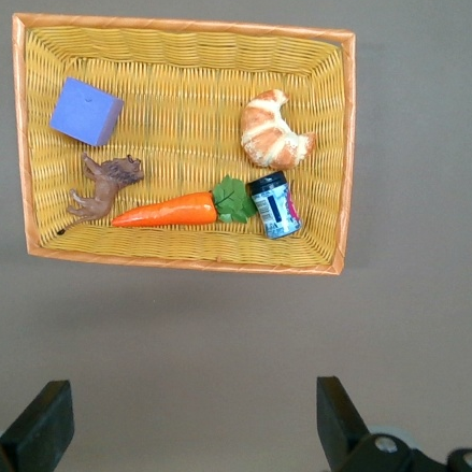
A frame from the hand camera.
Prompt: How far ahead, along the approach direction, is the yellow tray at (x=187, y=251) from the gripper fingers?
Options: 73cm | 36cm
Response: 36cm

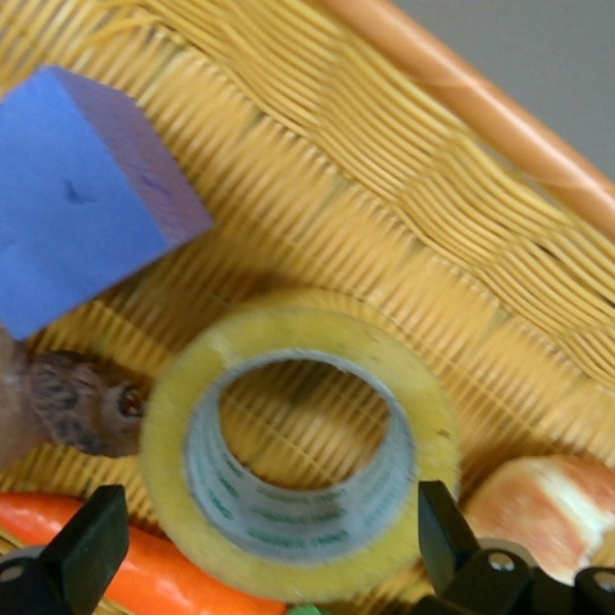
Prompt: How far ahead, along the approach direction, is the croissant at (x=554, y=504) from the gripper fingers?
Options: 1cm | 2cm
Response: 2cm

